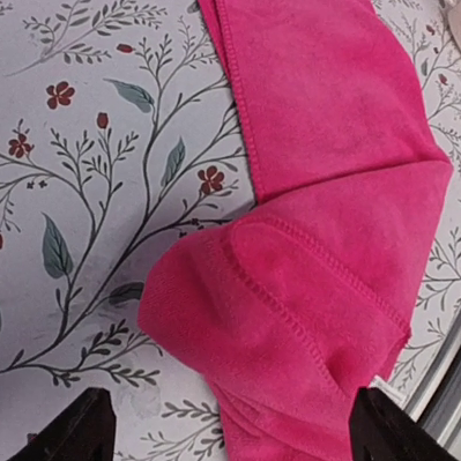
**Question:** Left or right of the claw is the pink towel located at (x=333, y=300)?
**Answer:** right

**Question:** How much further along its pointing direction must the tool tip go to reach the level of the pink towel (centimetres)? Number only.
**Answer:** 8.8

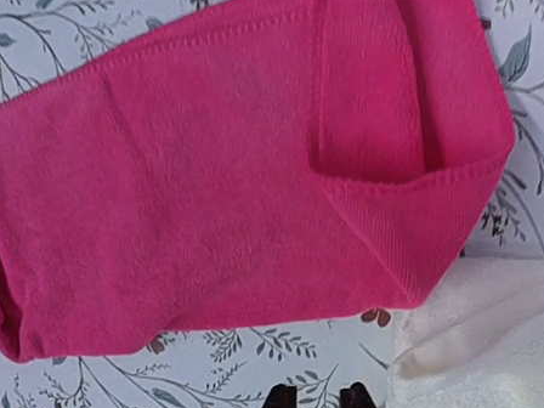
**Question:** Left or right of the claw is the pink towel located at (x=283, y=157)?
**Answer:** left

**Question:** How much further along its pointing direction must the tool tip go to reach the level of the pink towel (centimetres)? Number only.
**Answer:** 10.9

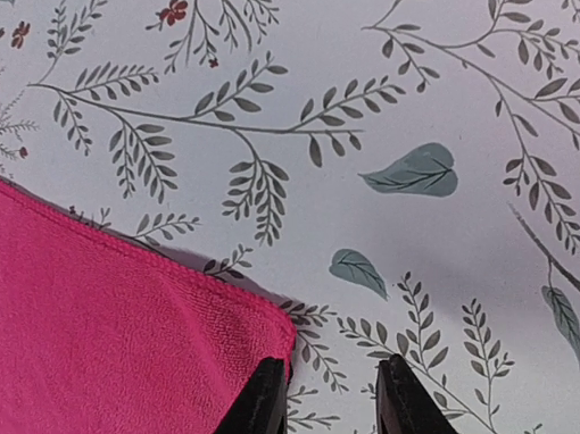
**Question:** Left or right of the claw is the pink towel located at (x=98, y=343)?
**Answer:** left

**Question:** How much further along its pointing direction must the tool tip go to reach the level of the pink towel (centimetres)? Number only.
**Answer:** 3.5

